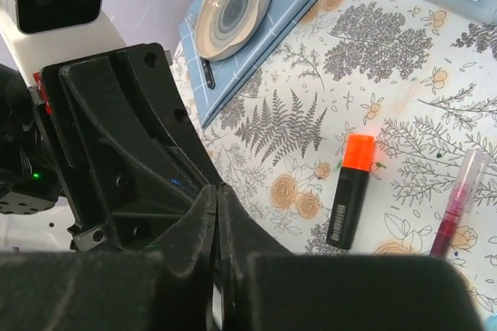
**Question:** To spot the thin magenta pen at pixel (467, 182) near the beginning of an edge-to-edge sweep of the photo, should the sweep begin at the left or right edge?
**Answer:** Right

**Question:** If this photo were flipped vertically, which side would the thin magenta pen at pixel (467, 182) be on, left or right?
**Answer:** Right

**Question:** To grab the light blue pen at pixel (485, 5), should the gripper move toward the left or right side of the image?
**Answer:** Right

